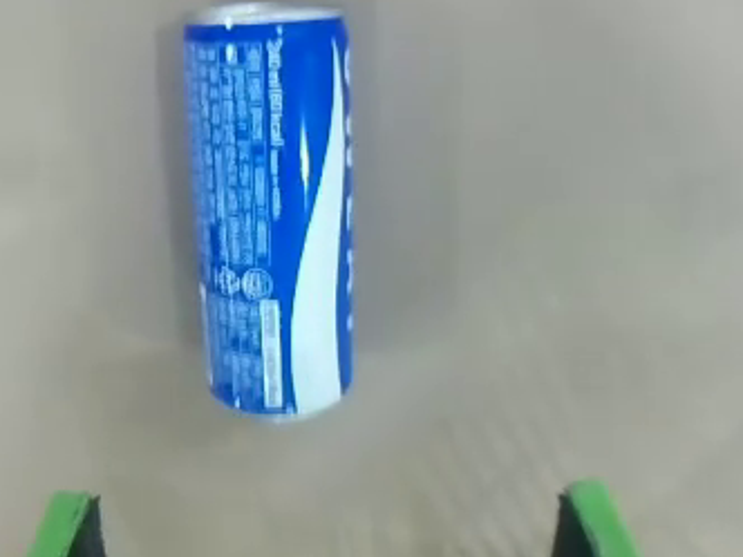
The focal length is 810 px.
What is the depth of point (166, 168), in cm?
28.5
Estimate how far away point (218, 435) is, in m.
0.33
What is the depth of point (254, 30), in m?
0.23
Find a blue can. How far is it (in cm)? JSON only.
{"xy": [269, 68], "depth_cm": 22.9}
